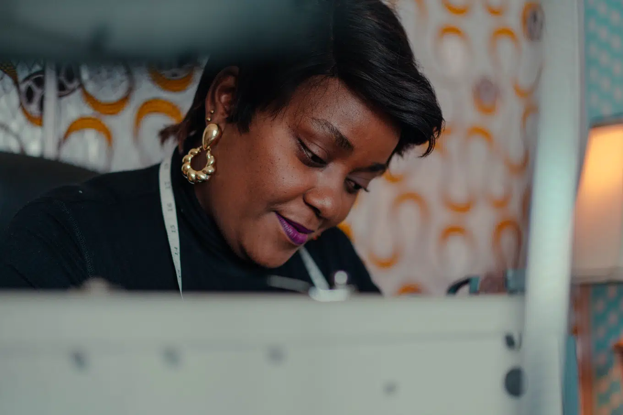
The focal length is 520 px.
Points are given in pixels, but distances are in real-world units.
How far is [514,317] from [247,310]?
17cm

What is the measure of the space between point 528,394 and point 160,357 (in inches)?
8.6

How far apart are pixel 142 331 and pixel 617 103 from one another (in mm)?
1273

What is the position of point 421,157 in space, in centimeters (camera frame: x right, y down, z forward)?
(13, -6, 61)

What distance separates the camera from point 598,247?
1016mm

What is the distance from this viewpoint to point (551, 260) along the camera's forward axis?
0.32 metres

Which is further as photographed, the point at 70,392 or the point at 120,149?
the point at 120,149

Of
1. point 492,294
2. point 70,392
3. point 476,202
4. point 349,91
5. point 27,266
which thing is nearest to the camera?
point 70,392

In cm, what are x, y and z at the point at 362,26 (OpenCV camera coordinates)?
(5, -19, 56)

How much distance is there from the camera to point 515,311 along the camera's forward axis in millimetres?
323

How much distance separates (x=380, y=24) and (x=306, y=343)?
393 millimetres

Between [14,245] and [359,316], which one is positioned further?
[14,245]

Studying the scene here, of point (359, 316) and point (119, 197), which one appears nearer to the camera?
point (359, 316)

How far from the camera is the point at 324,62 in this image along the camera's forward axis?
0.54 metres

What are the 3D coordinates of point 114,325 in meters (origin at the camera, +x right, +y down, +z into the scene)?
(-0.10, 0.06, 0.27)

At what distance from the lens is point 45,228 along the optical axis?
484mm

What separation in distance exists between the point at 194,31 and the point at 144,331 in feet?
0.99

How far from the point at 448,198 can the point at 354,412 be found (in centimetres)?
42

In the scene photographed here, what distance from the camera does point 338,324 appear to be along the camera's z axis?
0.30 meters

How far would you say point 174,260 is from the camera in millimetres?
523

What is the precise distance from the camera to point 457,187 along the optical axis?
0.66m

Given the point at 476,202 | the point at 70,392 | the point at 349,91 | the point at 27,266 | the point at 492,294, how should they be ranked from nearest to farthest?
the point at 70,392
the point at 492,294
the point at 27,266
the point at 349,91
the point at 476,202

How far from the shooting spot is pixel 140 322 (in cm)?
27
